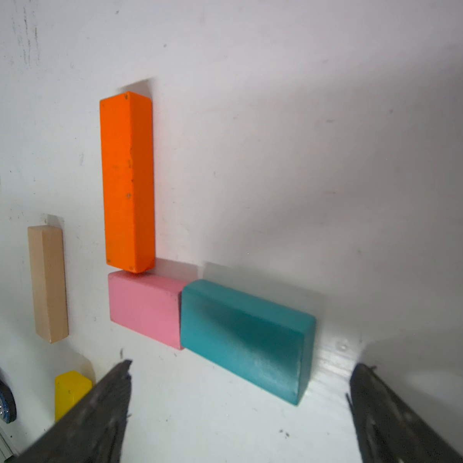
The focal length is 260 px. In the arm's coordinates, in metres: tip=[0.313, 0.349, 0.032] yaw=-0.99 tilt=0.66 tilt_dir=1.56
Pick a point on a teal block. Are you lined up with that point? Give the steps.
Teal block: pixel (245, 338)
Where the gripper would land if lowered straight down: (258, 366)
Offset right in the picture ≈ -0.006 m
Offset up in the picture ≈ 0.009 m
Picture right, in the arm's axes = (cos(yaw), sin(yaw)) = (cos(-0.99), sin(-0.99)) = (0.549, -0.836)
Picture up, in the arm's axes = (-sin(yaw), cos(yaw)) = (0.836, 0.549)
Move = offset right × picture right + offset up × picture up = -0.006 × (0.549, -0.836) + 0.009 × (0.836, 0.549) = (0.004, 0.010) m
New position = tip + move = (0.313, 0.349) + (0.004, 0.010) = (0.317, 0.359) m
Distance to move = √(0.004² + 0.010²) = 0.011 m
Lined up (within 0.02 m)? 0.011 < 0.02, so yes
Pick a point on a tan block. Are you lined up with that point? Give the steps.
Tan block: pixel (47, 282)
Where the gripper would land if lowered straight down: (258, 366)
Offset right in the picture ≈ -0.182 m
Offset up in the picture ≈ 0.001 m
Picture right, in the arm's axes = (cos(yaw), sin(yaw)) = (cos(-0.99), sin(-0.99)) = (0.549, -0.836)
Picture up, in the arm's axes = (-sin(yaw), cos(yaw)) = (0.836, 0.549)
Move = offset right × picture right + offset up × picture up = -0.182 × (0.549, -0.836) + 0.001 × (0.836, 0.549) = (-0.099, 0.153) m
New position = tip + move = (0.313, 0.349) + (-0.099, 0.153) = (0.214, 0.502) m
Distance to move = √((-0.099)² + 0.153²) = 0.182 m
Lined up (within 0.02 m)? 0.182 ≥ 0.02, so no
